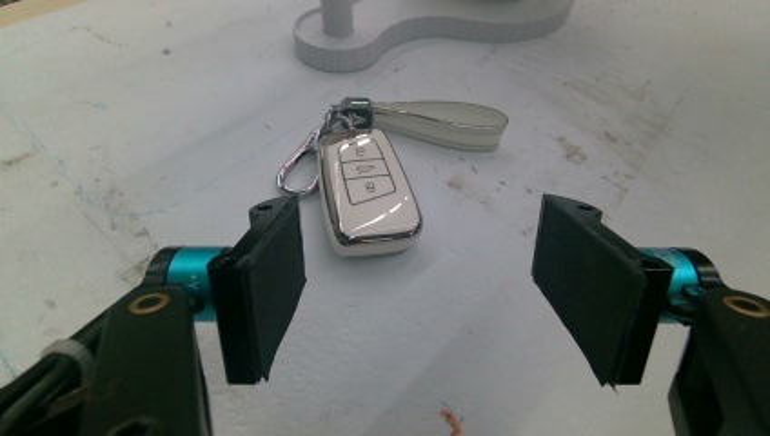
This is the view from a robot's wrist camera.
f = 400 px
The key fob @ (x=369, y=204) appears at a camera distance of 17.0 cm.
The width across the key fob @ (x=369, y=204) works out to 3.9 cm.
